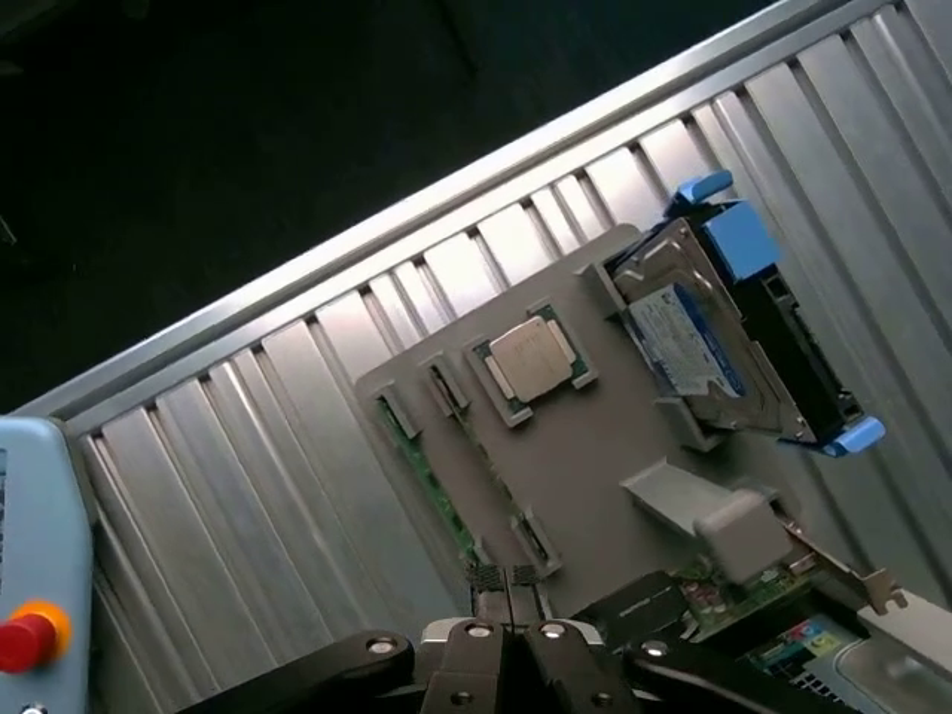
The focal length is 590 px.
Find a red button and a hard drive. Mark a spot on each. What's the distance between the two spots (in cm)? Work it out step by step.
Red button: at (27, 635), depth ≈ 31.9 cm
Hard drive: at (711, 316), depth ≈ 24.5 cm
Gap across the image ≈ 38.5 cm
Depth gap = 31.9 - 24.5 = 7.4 cm
Distance = √(gap across the image² + depth gap²) = √(38.5² + 7.4²) = 39.2 cm
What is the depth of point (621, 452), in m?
0.368
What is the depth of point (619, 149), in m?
0.383
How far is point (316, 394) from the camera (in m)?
0.378
